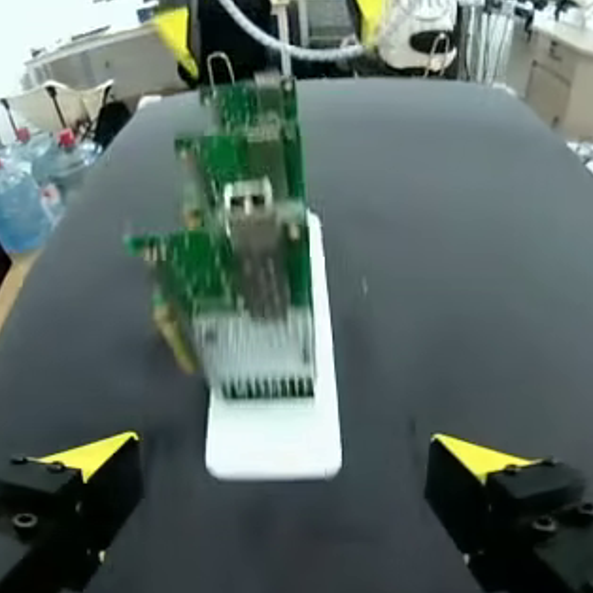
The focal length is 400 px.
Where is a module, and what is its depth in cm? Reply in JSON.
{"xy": [233, 272], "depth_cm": 14.1}
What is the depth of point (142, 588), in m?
0.169
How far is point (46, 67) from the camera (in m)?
2.088
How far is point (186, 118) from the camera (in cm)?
56.7
